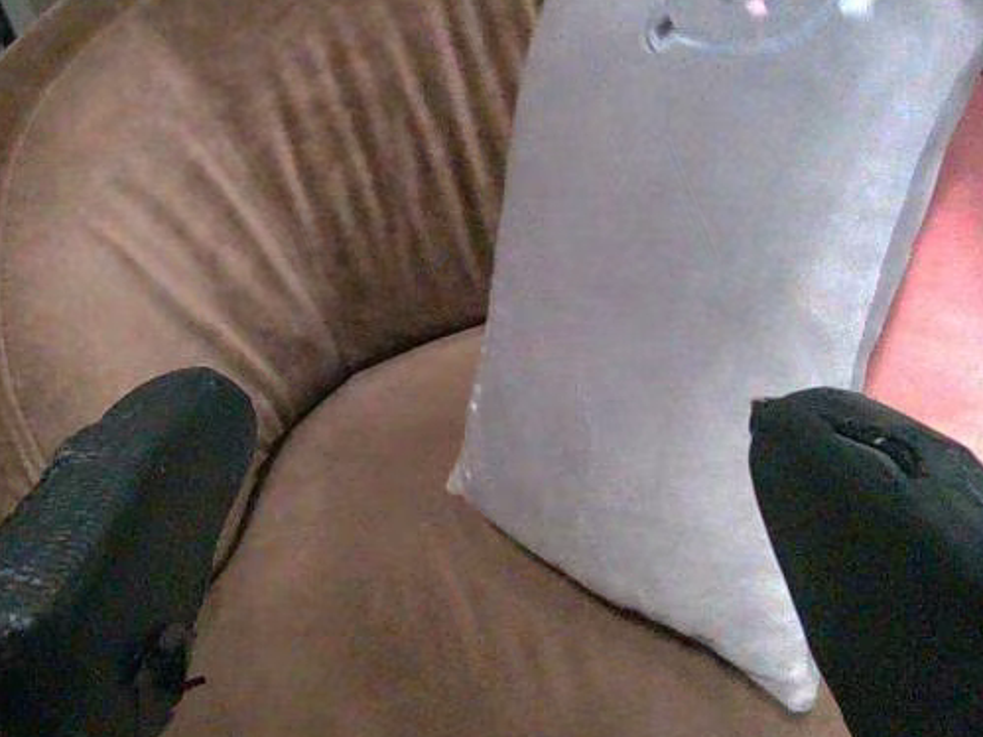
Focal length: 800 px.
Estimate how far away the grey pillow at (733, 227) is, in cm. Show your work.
Physical size: about 21.1 cm
Opposite edges: (512, 149), (896, 286)
Size in the image = sqrt((896 - 512)^2 + (286 - 149)^2) = 408 px
Distance from the camera = focal length * physical size / size in the image = 800 * 21.1 / 408 = 41.4 cm
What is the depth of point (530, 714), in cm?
47.6
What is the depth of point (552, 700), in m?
0.479
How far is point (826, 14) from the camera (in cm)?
34.2
